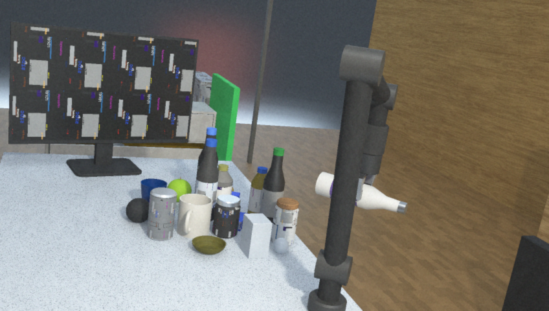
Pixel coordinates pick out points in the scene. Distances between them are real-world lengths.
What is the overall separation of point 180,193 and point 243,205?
8.01 inches

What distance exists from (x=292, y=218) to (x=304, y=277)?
18.4cm

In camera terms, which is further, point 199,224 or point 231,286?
point 199,224

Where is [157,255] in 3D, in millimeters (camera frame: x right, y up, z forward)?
(-277, -238, 1356)

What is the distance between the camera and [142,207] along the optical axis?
1.496 meters

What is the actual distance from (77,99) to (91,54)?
0.149 m

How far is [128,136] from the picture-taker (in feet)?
6.352

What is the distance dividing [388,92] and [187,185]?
0.706 metres

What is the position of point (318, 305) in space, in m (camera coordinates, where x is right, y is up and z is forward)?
(0.091, -0.307, 1.170)

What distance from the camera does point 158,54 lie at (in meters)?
1.907

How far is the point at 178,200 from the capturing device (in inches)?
66.69

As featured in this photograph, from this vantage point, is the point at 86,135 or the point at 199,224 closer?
the point at 199,224

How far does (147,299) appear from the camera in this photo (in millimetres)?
1161

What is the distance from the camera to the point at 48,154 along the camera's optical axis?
1.991 metres

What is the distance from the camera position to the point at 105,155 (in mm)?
1924

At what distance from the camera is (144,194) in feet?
5.160

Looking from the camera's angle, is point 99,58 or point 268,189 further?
point 99,58
